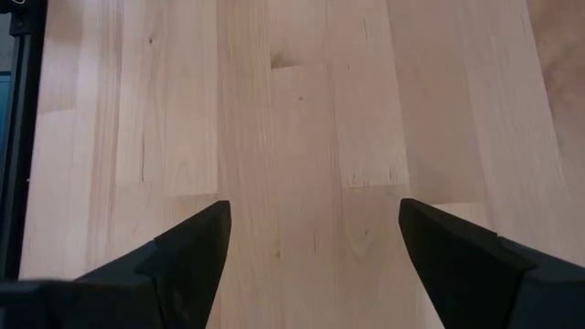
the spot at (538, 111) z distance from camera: 196mm
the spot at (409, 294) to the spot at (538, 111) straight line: 149mm
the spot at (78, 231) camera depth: 249mm
